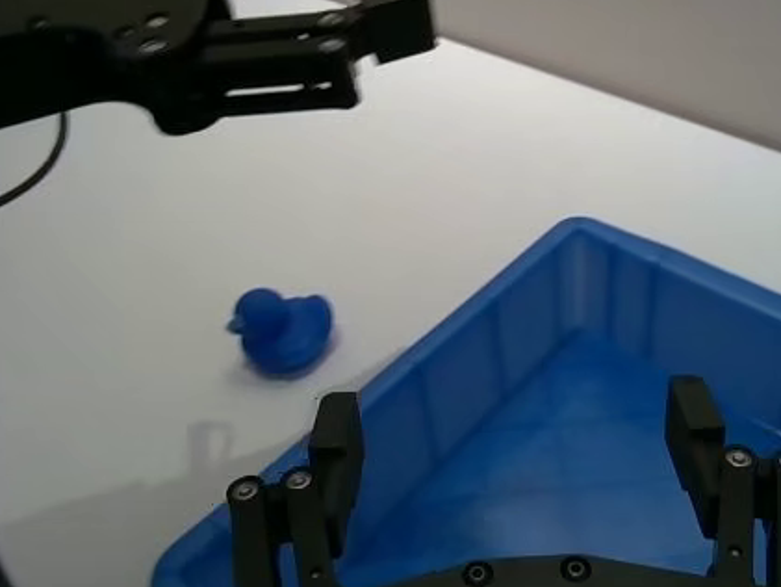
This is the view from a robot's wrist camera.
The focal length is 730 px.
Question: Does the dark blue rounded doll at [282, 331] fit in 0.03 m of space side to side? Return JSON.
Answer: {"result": false}

